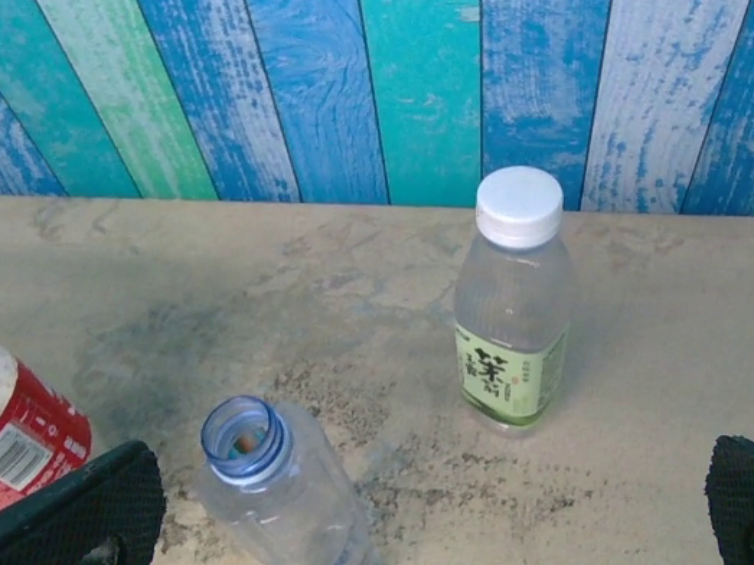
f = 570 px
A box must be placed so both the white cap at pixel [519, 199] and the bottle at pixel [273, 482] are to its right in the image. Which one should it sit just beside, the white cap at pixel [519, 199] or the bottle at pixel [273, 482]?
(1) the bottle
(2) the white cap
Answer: (1) the bottle
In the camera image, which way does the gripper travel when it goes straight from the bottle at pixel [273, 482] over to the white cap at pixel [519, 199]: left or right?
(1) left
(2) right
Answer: (2) right
